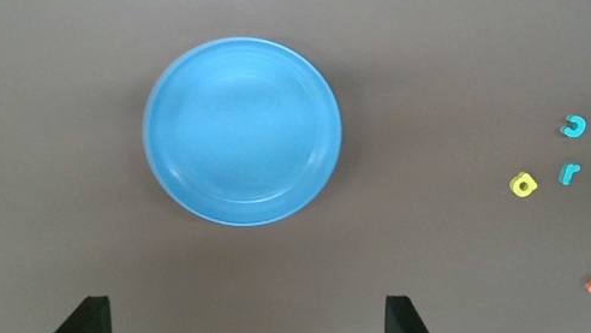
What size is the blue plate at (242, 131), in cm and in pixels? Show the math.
Physical size ≈ 19.8 cm
Edges: (143, 131), (340, 131)
Size in pixels = 340 - 143 = 197 px
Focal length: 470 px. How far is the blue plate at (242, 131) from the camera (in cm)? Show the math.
Depth = focal length * physical size / size in pixels = 470 * 19.8 / 197 = 47.2 cm
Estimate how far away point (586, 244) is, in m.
0.555
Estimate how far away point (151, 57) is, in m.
0.470
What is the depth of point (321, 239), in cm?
53.1
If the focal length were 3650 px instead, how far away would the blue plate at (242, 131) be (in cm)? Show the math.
Depth = focal length * physical size / size in pixels = 3650 * 19.8 / 197 = 366.9 cm
